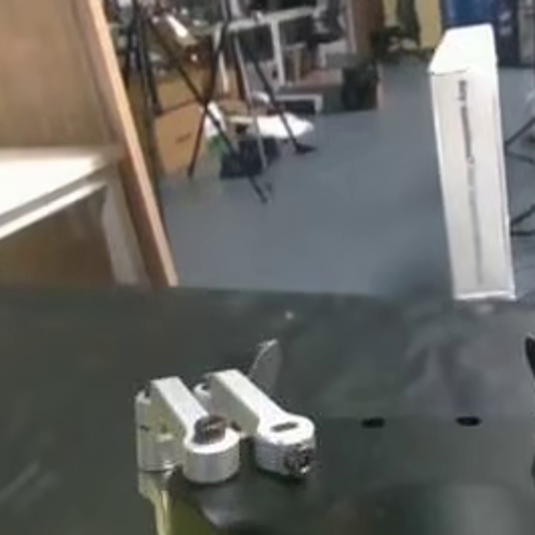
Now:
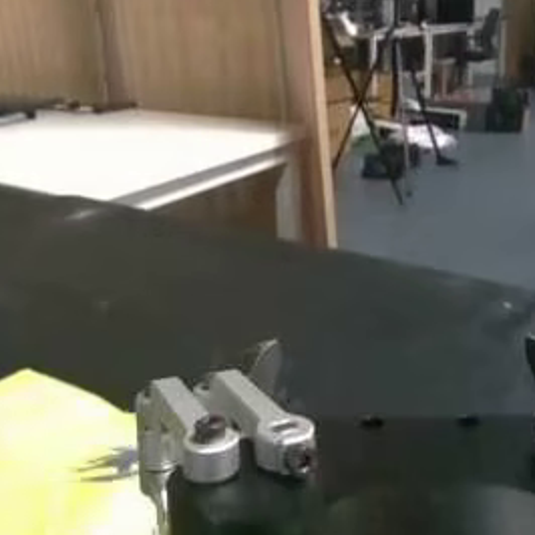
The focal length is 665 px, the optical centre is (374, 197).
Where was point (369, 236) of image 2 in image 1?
[228, 242]
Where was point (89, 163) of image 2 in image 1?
out of view
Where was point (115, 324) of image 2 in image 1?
out of view
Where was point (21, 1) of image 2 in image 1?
out of view
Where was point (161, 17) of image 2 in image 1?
out of view
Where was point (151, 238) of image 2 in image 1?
out of view
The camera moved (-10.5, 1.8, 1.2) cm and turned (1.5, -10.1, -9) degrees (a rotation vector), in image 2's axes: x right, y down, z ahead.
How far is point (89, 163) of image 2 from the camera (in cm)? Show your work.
In image 1: out of view, so can't triangulate
Estimated depth ~ 109.7 cm
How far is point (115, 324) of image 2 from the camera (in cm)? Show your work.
In image 1: out of view, so can't triangulate
Estimated depth ~ 53.2 cm
